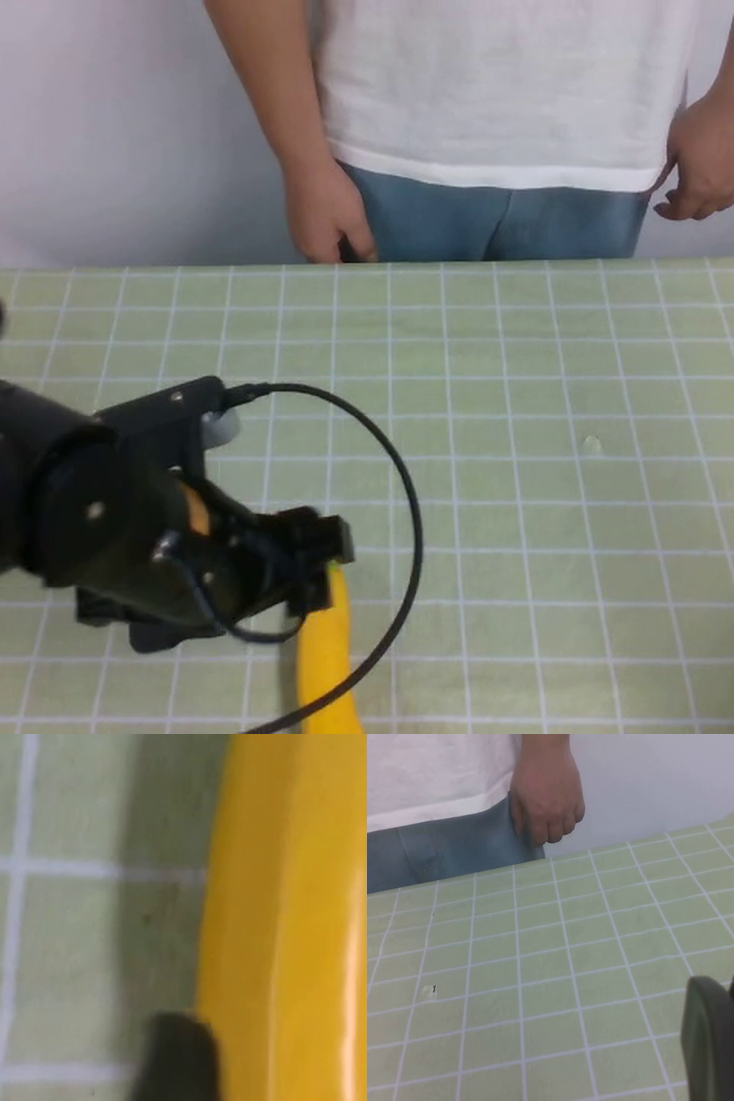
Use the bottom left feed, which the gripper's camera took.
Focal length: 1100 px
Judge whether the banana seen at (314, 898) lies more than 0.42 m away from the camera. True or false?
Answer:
False
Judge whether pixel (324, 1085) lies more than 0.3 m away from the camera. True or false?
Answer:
False
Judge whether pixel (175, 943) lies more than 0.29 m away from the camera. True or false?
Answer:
False
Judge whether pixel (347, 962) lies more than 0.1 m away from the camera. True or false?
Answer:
True
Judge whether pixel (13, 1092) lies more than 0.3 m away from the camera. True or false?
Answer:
False
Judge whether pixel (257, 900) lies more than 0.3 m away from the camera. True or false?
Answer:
False
